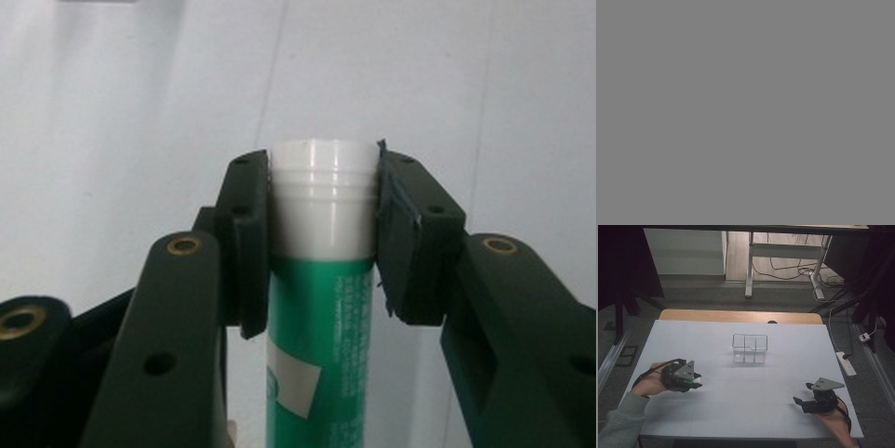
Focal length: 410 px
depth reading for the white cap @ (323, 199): 94 mm
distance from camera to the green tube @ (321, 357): 97 mm
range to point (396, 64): 176 mm
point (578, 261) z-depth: 146 mm
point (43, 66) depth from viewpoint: 217 mm
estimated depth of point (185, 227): 181 mm
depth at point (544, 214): 152 mm
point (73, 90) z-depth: 209 mm
